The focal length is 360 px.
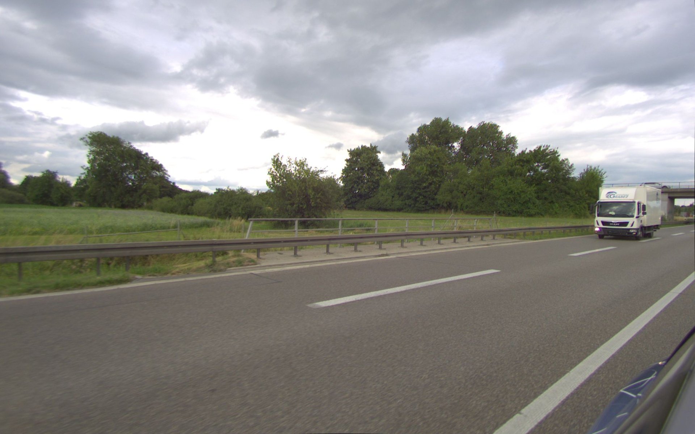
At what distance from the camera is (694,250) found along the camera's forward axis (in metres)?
15.2

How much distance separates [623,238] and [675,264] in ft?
45.1

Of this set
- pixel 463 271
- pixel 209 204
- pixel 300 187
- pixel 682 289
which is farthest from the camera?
pixel 209 204

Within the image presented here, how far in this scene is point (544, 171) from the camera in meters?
72.3

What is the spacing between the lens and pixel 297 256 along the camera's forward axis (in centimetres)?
1157

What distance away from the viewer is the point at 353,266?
33.2 feet

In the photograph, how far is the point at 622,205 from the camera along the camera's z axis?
23.7m

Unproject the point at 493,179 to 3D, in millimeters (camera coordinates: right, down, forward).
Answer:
(32334, -6901, 76866)

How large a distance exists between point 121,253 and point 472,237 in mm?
15876

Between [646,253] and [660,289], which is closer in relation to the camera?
[660,289]

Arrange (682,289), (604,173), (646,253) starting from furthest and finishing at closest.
(604,173) → (646,253) → (682,289)

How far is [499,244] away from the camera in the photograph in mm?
17350

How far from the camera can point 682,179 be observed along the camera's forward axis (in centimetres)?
6581

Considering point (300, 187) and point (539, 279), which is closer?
point (539, 279)

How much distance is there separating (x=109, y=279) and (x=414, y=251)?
10.1 metres

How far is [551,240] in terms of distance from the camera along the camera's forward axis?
2011 centimetres

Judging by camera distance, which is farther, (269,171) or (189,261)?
(269,171)

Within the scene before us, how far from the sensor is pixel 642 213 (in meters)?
22.1

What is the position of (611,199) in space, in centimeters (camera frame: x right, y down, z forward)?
(1727, -82, 2309)

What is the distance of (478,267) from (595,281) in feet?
9.25

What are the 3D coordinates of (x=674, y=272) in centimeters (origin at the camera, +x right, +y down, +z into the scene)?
(863, 150, 936)

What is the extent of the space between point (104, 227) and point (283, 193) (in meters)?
17.4

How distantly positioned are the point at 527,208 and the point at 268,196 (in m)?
51.7
